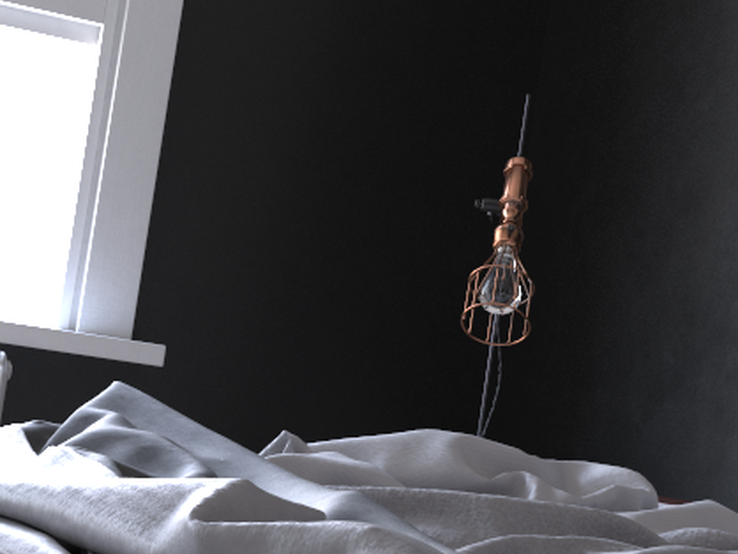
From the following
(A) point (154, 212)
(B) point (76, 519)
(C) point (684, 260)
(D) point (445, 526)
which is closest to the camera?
(B) point (76, 519)

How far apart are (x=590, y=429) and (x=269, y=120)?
1.50 metres

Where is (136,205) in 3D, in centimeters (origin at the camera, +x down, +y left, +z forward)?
(-23, 75, 503)

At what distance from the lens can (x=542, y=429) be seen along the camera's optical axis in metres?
5.31

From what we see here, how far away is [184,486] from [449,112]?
449cm

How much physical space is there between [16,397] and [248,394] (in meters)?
0.79

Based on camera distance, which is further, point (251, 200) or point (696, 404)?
point (251, 200)

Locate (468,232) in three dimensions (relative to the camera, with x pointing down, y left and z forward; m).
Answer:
(-0.16, -0.36, 5.65)

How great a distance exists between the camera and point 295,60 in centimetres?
539

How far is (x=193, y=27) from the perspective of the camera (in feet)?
17.2

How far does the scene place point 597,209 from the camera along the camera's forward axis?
206 inches

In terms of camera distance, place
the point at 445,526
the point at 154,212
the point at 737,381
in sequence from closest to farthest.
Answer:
1. the point at 445,526
2. the point at 737,381
3. the point at 154,212

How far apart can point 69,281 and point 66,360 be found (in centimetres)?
28

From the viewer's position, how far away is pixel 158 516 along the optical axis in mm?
1187

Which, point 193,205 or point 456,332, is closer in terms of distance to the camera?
point 193,205

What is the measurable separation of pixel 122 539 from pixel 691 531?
1.22 m

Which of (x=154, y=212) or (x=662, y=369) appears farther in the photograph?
(x=154, y=212)

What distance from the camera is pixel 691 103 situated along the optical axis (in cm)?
482

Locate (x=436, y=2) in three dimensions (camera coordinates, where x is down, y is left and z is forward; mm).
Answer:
(-972, -240, 5602)

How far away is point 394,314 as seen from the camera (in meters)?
5.53

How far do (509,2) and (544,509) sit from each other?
12.5 ft

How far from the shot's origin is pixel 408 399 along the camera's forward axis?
5.55 m

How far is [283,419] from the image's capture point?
5.36m
